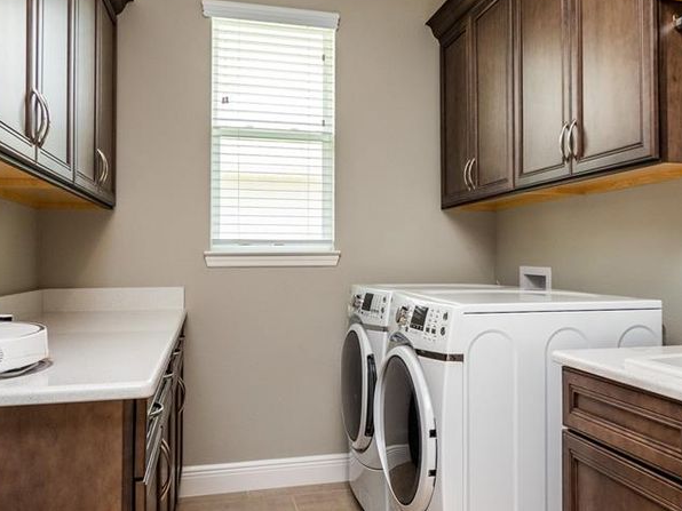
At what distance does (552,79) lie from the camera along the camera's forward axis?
224 cm

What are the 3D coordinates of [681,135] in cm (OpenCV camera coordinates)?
(101, -36, 171)

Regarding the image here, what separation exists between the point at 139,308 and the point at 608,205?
89.2 inches

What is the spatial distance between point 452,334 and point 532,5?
142 cm

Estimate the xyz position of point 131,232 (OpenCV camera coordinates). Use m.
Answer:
(-1.04, -0.11, 3.09)

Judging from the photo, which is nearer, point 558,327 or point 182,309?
point 558,327

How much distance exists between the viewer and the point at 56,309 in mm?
3012

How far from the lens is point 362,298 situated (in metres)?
2.84

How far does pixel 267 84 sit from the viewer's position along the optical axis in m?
3.26

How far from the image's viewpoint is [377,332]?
101 inches

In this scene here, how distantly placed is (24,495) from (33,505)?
0.09 ft

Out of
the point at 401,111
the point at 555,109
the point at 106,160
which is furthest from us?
the point at 401,111

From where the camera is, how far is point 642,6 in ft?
5.72

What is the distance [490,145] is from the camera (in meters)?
2.77

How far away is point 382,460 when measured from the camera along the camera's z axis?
90.8 inches

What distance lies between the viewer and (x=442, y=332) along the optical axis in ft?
6.11

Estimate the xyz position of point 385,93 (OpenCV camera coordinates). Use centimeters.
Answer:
(25, -91, 336)

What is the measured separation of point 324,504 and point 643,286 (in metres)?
1.81

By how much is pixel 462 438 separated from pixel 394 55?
89.8 inches

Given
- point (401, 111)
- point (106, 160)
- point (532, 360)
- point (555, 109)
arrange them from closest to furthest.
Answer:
point (532, 360) → point (555, 109) → point (106, 160) → point (401, 111)

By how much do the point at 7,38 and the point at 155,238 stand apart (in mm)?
1759

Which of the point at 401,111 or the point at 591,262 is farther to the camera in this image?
the point at 401,111

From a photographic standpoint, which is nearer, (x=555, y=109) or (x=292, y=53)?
(x=555, y=109)
